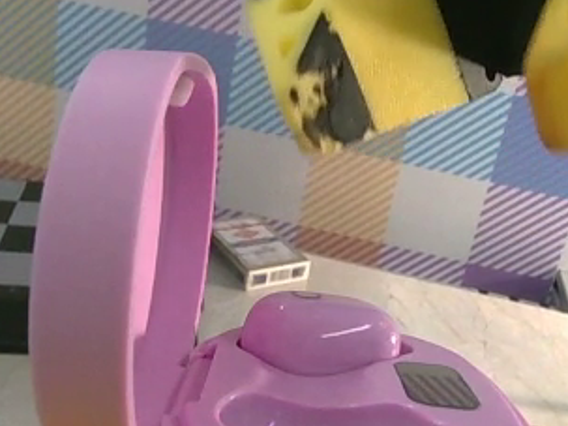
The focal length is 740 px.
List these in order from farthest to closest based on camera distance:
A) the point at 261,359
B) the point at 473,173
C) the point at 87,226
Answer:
the point at 473,173
the point at 261,359
the point at 87,226

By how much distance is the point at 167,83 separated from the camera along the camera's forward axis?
0.203 ft

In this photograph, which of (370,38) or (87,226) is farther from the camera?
(370,38)

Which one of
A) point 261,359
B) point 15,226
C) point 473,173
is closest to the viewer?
point 261,359

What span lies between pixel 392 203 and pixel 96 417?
0.67 meters

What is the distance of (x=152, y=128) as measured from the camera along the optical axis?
0.06 metres

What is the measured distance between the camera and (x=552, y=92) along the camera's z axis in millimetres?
96

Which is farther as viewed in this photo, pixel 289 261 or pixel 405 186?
pixel 405 186

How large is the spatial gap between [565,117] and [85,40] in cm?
68.5

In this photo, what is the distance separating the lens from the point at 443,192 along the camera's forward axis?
0.71 meters

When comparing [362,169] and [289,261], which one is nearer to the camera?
[289,261]

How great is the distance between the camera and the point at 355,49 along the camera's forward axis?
141mm

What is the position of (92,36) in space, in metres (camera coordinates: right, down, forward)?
(-0.183, -0.170, 0.723)

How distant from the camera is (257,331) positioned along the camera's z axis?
0.292ft

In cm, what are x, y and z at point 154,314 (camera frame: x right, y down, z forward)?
(-1.6, 1.3, 9.7)

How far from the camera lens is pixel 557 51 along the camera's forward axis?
0.09 meters

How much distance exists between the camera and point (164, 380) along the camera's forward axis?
3.40 inches

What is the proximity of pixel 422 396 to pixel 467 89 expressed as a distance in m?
0.11

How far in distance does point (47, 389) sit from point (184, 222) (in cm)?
4.1

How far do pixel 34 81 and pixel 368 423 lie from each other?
29.02 inches

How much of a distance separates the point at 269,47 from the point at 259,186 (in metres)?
0.61

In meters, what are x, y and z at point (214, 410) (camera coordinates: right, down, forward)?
(-0.007, 0.019, 0.072)

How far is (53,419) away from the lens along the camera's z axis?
6.6cm
